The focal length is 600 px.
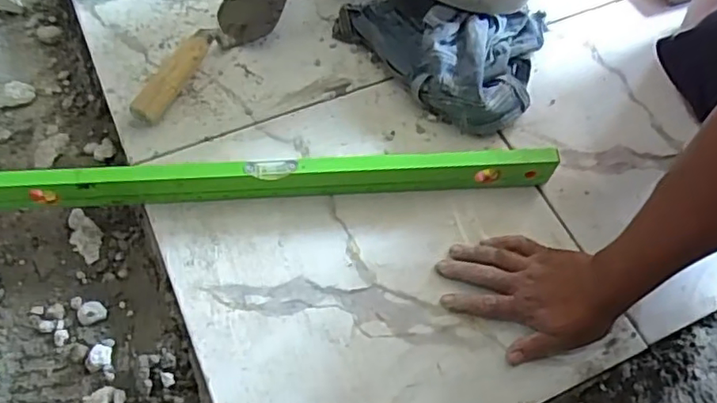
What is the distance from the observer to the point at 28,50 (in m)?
0.79

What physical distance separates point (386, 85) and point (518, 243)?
0.822 feet

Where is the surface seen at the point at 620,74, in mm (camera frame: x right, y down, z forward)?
(329, -159, 757)

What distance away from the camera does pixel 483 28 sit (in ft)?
2.33

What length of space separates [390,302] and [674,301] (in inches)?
11.57

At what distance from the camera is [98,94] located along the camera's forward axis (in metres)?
0.74

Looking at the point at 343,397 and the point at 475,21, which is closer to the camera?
the point at 343,397

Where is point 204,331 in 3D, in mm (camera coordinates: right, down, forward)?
(-147, 124, 565)

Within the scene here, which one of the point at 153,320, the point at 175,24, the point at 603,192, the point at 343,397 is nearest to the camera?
the point at 343,397

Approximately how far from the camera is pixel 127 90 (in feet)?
2.30

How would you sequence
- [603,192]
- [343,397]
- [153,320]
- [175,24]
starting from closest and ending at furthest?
1. [343,397]
2. [153,320]
3. [603,192]
4. [175,24]

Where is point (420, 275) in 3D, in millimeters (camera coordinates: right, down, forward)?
(62, 75, 604)

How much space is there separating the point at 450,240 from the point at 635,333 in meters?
0.20

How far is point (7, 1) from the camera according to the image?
0.81 meters

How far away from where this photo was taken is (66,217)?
2.155 feet

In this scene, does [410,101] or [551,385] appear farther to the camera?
[410,101]

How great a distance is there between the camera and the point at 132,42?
29.03 inches

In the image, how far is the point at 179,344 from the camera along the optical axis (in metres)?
0.57

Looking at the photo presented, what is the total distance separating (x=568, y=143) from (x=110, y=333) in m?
0.54

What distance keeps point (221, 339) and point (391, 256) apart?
0.614 ft

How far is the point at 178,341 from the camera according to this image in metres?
0.57

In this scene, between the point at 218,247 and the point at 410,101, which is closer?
the point at 218,247

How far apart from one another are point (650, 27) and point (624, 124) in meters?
0.18
